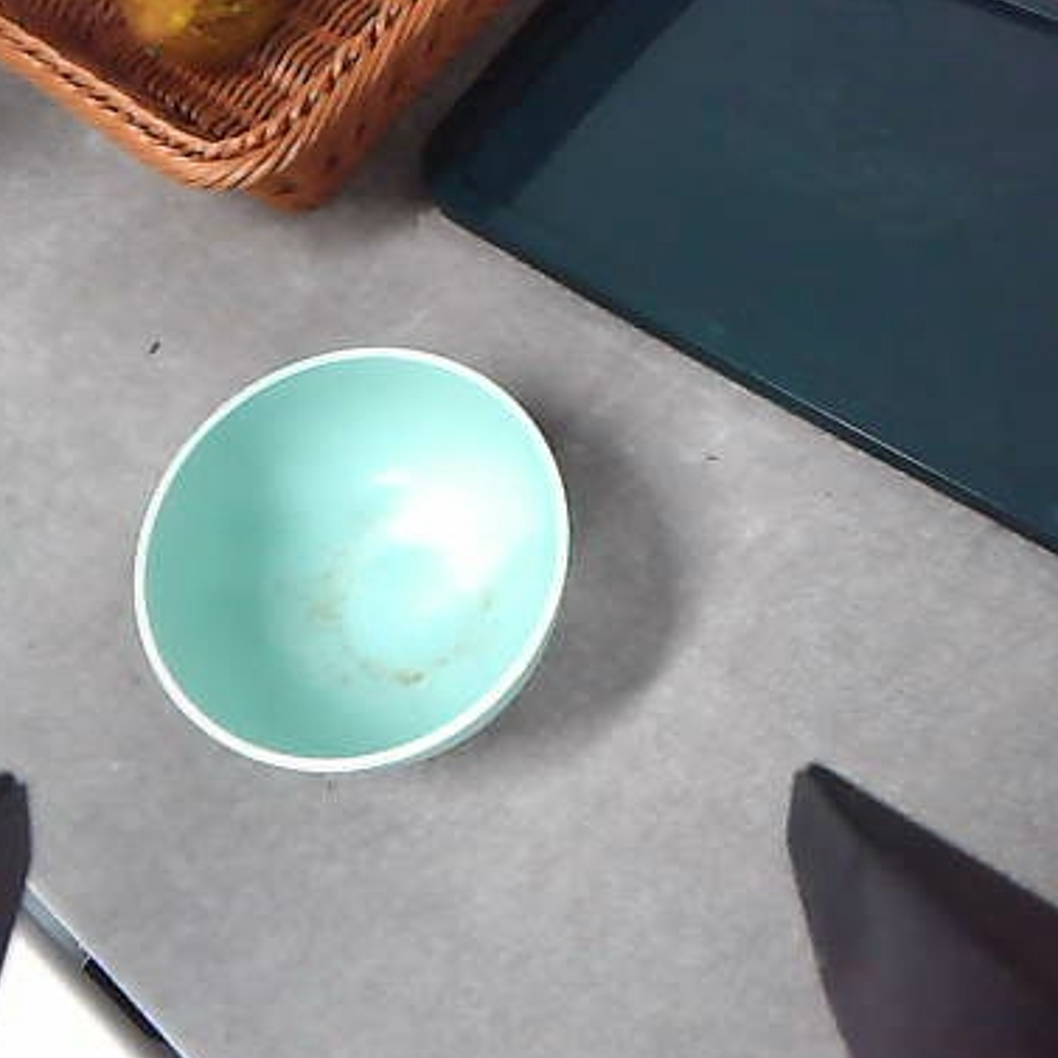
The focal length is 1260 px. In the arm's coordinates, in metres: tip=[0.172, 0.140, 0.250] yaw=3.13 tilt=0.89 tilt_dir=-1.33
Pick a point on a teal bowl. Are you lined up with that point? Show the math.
Teal bowl: pixel (352, 545)
Spot straight below the gripper: (669, 1039)
Gap right in the picture ≈ -0.084 m
Gap up in the picture ≈ 0.141 m
Picture right, in the arm's axes = (cos(yaw), sin(yaw)) = (cos(3.13), sin(3.13)) = (-1.000, 0.012)
Picture up, in the arm's axes = (-sin(yaw), cos(yaw)) = (-0.012, -1.000)
Move = gap right * picture right + gap up * picture up = -0.084 * (-1.000, 0.012) + 0.141 * (-0.012, -1.000) = (0.082, -0.142) m
New position = tip + move = (0.172, 0.140) + (0.082, -0.142) = (0.254, -0.002) m
Length of the move = sqrt(0.082^2 + (-0.142)^2) = 0.164 m
Lined up (within 0.02 m)? 0.164 >= 0.02, so no
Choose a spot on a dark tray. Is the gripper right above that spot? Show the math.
Dark tray: pixel (944, 203)
Spot straight below the gripper: (669, 1039)
Gap right in the picture ≈ 0.103 m
Gap up in the picture ≈ 0.234 m
Picture right, in the arm's axes = (cos(yaw), sin(yaw)) = (cos(3.13), sin(3.13)) = (-1.000, 0.012)
Picture up, in the arm's axes = (-sin(yaw), cos(yaw)) = (-0.012, -1.000)
Move = gap right * picture right + gap up * picture up = 0.103 * (-1.000, 0.012) + 0.234 * (-0.012, -1.000) = (-0.106, -0.233) m
New position = tip + move = (0.172, 0.140) + (-0.106, -0.233) = (0.066, -0.093) m
Length of the move = sqrt((-0.106)^2 + (-0.233)^2) = 0.256 m
Lined up (within 0.02 m)? 0.256 >= 0.02, so no
